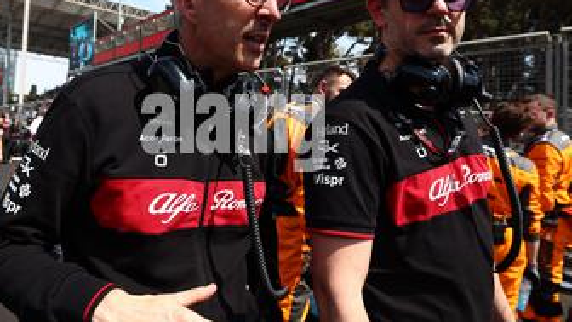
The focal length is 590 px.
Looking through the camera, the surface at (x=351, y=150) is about 0.90 metres away.
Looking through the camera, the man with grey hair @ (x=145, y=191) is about 0.83 metres away.
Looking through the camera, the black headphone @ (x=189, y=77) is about 0.91 metres away.
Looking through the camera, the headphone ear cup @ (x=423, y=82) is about 0.95 metres away.
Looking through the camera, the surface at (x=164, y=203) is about 0.84 metres away.
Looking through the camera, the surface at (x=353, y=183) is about 0.89 metres away.
